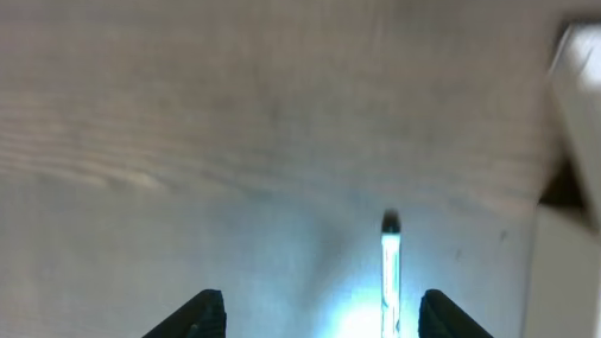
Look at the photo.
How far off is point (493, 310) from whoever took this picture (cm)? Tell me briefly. Looks like 31.0 cm.
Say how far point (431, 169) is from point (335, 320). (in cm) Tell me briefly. Around 15.8 cm.
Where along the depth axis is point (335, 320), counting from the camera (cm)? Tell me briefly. The camera is 33.9 cm from point (335, 320).
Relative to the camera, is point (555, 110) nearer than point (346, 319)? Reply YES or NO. YES
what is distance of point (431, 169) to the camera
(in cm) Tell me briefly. 30.7 cm, roughly.
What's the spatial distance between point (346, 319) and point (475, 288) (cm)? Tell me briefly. ~11.3 cm
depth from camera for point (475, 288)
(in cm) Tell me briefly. 31.1 cm from the camera.
